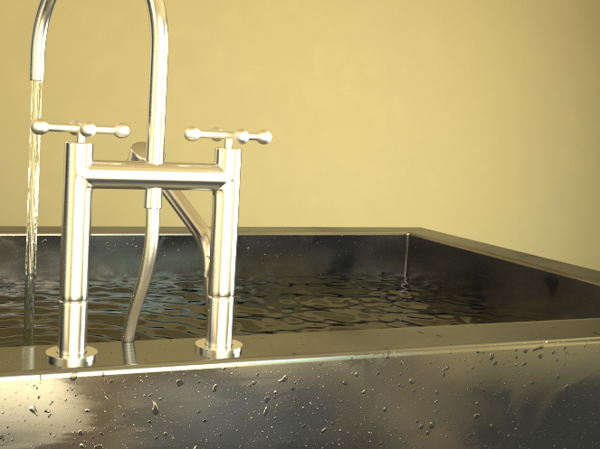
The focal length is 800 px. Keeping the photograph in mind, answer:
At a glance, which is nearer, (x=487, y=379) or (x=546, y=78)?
(x=487, y=379)

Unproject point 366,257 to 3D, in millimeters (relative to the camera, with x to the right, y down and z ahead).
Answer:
(166, 81, 2047)

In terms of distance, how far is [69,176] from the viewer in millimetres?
804

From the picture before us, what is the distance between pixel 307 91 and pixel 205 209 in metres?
0.88

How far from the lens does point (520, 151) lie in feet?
17.0

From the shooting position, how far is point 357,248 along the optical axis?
2.03m

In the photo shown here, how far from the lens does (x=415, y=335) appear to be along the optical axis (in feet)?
3.36

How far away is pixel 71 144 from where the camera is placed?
31.5 inches

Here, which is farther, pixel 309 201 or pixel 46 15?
pixel 309 201

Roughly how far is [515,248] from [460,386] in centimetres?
443

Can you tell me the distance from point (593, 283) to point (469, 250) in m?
0.37

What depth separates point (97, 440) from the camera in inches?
32.1

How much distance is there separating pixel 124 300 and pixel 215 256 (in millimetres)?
778

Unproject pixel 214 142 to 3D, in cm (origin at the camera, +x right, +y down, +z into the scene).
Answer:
(-47, -45, 433)

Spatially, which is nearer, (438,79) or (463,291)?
(463,291)

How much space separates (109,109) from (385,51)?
5.43ft

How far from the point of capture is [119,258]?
1785 mm

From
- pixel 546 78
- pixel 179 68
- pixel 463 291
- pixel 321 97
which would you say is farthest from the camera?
pixel 546 78

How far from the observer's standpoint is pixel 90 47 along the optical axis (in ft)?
13.1

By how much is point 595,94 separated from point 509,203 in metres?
0.96

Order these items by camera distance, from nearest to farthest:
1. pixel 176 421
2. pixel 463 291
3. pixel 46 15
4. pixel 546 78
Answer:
pixel 176 421 → pixel 46 15 → pixel 463 291 → pixel 546 78

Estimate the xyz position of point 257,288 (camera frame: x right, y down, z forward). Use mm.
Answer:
(-97, 145, 1822)

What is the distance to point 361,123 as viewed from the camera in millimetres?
4687
